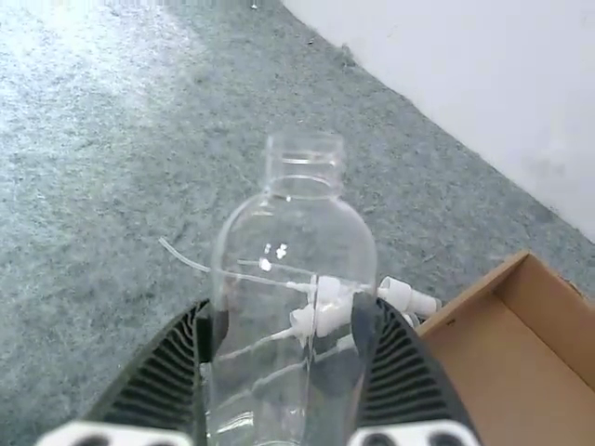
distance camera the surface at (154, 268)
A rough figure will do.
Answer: 27 cm
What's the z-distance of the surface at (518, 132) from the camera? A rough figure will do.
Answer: 45 cm
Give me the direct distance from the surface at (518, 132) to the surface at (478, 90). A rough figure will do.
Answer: 6 cm
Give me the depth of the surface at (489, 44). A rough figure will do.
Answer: 43 cm
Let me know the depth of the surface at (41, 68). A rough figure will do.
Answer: 36 cm
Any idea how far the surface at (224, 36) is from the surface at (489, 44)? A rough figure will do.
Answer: 28 cm
